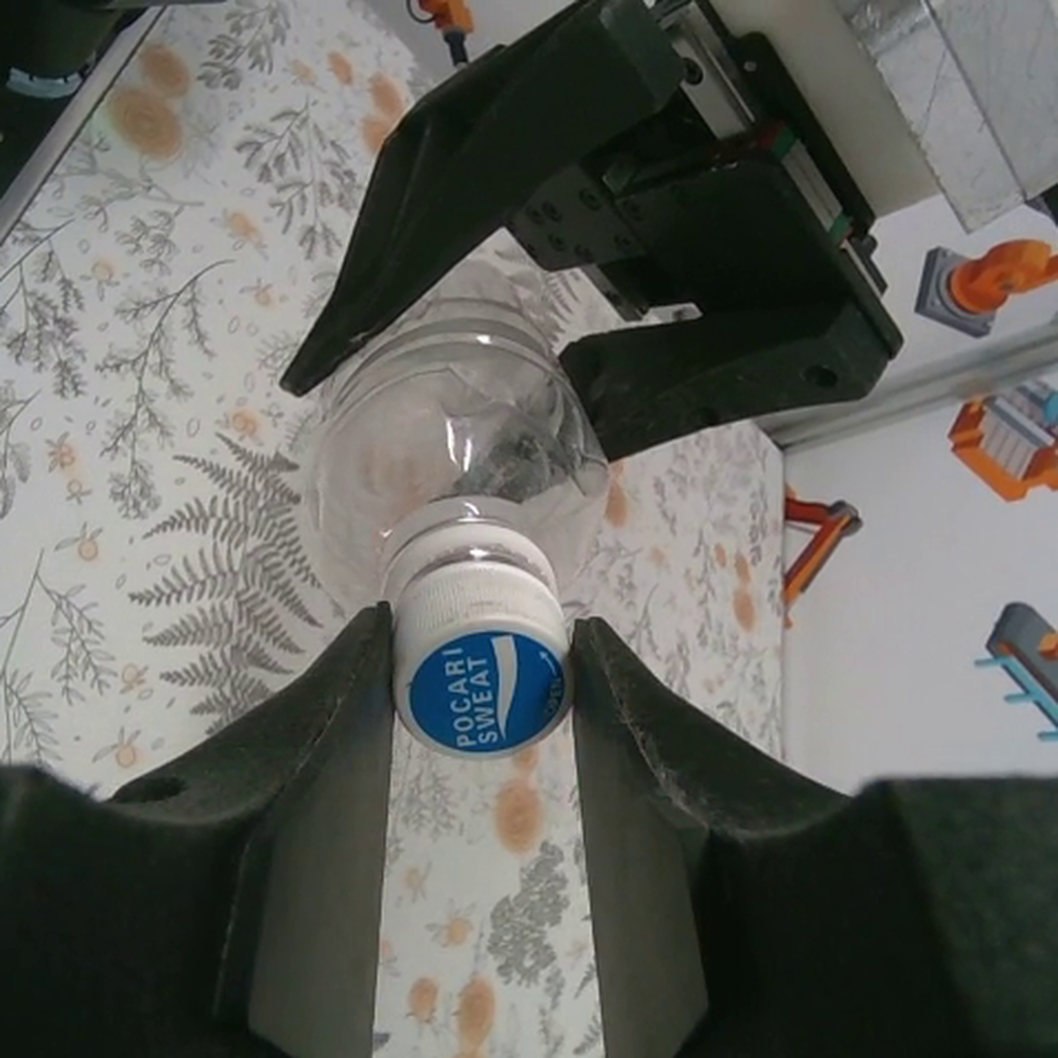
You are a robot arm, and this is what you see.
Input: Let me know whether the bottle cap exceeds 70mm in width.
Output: No
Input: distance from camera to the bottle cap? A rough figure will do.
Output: About 136mm
